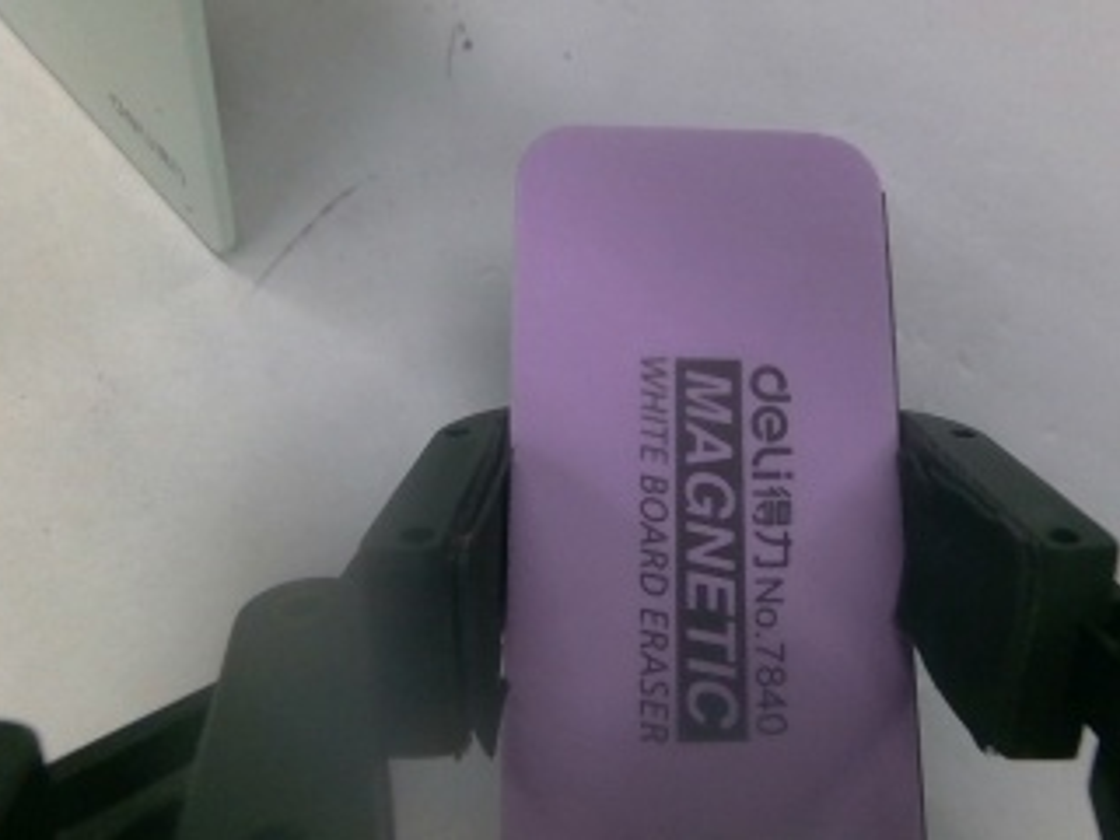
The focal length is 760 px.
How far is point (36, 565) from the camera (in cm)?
12.7
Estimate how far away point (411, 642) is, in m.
0.07
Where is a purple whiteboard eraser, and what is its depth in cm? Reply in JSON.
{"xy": [712, 701], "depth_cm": 7.8}
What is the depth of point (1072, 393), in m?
0.15
